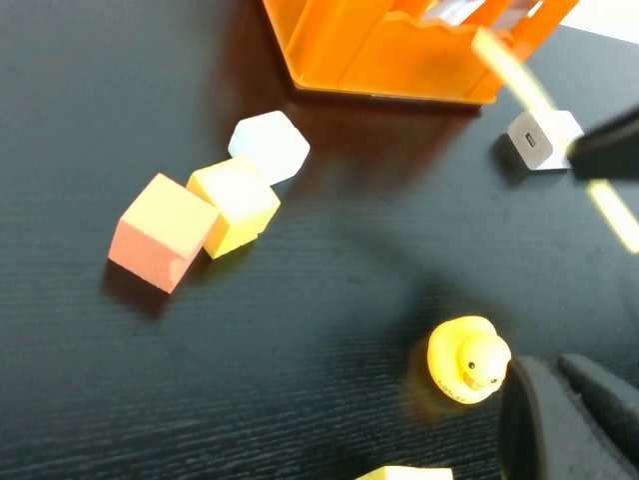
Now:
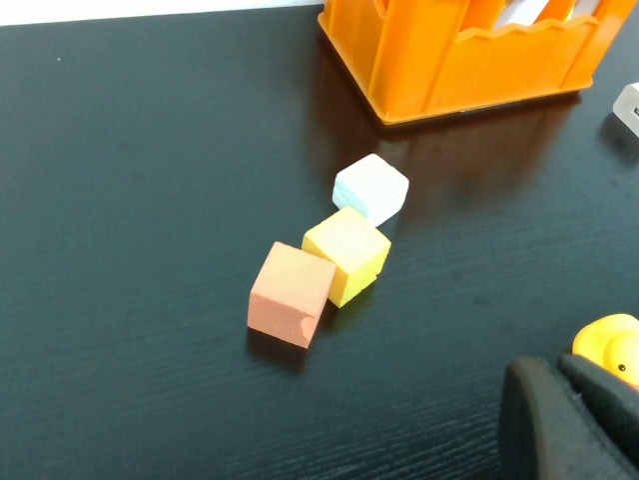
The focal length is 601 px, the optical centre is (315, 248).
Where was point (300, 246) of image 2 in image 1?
[184, 184]
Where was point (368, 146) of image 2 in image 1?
[276, 104]
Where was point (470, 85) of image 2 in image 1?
[387, 70]
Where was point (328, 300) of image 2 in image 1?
[204, 247]
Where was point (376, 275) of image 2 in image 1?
[258, 234]
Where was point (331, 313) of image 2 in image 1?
[204, 261]
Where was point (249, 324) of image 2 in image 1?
[110, 255]
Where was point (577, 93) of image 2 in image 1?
[479, 107]
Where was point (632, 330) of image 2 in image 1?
[487, 332]
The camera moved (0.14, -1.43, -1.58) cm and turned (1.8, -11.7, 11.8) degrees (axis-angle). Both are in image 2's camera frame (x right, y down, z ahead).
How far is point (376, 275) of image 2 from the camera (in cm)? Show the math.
In image 1: (258, 234)
Lens distortion: small
Without the rotation = (258, 234) rotated by (-1.8, 11.7, -11.8) degrees = (381, 252)
Shift in y = 252 - 275 = -23 px
Pixels from centre = 252 - 248 = 4 px
Depth = (focal length × move down - pixels from centre × move ahead) / shift = (601 × (-1.43) - 4 × (-1.58)) / (-23) = (-859.43 - (-6.32)) / (-23) = -853.11 / (-23) = 37.1 cm
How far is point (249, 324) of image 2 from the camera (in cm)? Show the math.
In image 1: (110, 255)
Lens distortion: small
Without the rotation = (110, 255) rotated by (-1.8, 11.7, -11.8) degrees = (246, 301)
Shift in y = 301 - 324 = -23 px
Pixels from centre = 301 - 248 = 53 px
Depth = (focal length × move down - pixels from centre × move ahead) / shift = (601 × (-1.43) - 53 × (-1.58)) / (-23) = (-859.43 - (-83.74)) / (-23) = -775.69 / (-23) = 33.7 cm
